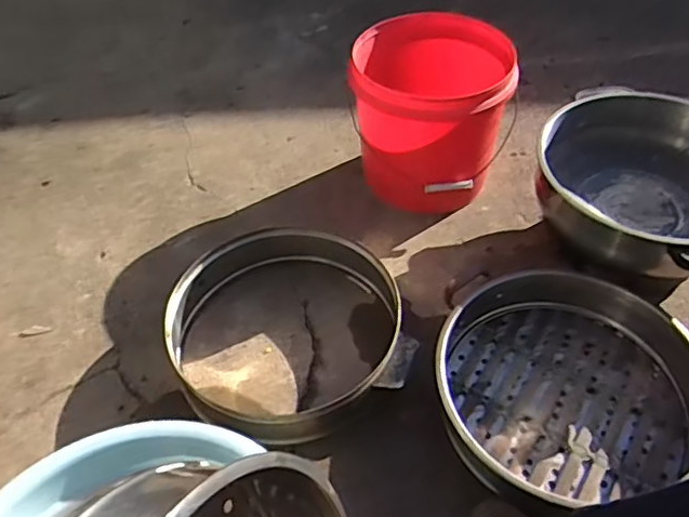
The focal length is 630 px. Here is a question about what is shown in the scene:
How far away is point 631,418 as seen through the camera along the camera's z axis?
30.50 inches

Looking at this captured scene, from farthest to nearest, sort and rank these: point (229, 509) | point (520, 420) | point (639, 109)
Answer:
point (639, 109) → point (520, 420) → point (229, 509)

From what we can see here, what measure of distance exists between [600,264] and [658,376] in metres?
0.167

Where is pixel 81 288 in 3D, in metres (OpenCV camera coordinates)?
(-0.399, 0.045, 0.953)

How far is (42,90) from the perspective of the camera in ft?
4.305

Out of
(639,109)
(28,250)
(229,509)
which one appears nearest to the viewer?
(229,509)

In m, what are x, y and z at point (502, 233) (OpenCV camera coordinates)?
(0.253, -0.041, 1.000)

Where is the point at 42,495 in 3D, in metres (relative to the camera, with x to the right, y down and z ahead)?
(-0.299, 0.235, 0.625)

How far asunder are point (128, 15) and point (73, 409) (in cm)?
106.4

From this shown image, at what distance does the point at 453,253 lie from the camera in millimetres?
977

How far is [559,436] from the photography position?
0.766 m

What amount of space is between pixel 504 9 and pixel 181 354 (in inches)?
39.25

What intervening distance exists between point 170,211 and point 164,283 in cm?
15.8

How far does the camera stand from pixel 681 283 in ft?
3.039

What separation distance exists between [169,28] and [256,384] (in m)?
1.026

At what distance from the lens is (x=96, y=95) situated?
1281 millimetres

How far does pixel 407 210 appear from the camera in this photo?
1002 mm

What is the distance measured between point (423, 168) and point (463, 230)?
128 millimetres

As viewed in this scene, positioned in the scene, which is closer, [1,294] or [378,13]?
[1,294]

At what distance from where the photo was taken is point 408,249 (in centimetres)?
97.8

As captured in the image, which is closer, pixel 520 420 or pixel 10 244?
pixel 520 420

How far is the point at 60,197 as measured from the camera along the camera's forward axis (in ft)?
3.600
